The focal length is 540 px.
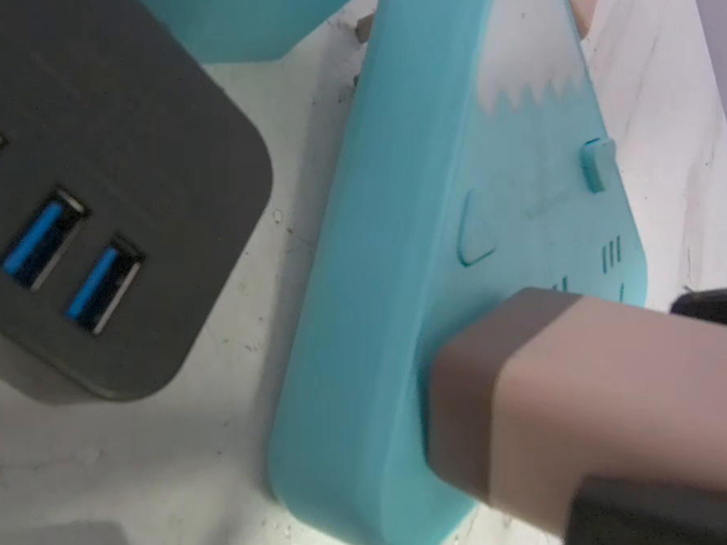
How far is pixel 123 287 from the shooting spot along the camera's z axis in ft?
0.230

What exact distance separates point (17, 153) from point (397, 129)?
77 mm

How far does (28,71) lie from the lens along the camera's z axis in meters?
0.064

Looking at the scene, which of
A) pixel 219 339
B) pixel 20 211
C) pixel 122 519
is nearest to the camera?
pixel 20 211

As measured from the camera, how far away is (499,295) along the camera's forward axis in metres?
0.124

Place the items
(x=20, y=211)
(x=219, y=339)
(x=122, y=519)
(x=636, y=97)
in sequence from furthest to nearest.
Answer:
(x=636, y=97) > (x=219, y=339) > (x=122, y=519) > (x=20, y=211)

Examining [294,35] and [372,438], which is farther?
[294,35]

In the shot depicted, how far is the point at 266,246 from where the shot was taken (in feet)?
0.415

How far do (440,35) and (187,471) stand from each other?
10.0 cm

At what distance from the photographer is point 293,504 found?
0.362ft

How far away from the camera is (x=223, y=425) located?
111mm

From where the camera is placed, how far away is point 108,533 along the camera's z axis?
9.1 centimetres

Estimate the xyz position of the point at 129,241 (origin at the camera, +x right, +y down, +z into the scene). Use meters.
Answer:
(-0.032, -0.004, 0.071)

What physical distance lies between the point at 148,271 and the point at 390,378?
0.049 m

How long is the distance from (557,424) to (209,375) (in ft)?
0.214

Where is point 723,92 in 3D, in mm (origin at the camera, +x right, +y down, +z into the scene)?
(298, -142, 521)

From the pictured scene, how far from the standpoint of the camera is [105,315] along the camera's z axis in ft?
0.222

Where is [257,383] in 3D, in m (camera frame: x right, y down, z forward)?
(-0.024, 0.023, 0.119)

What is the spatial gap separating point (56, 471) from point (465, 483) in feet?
0.233

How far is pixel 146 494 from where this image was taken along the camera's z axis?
3.82 inches

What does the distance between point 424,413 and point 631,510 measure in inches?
1.46

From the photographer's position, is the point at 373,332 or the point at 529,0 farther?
the point at 529,0
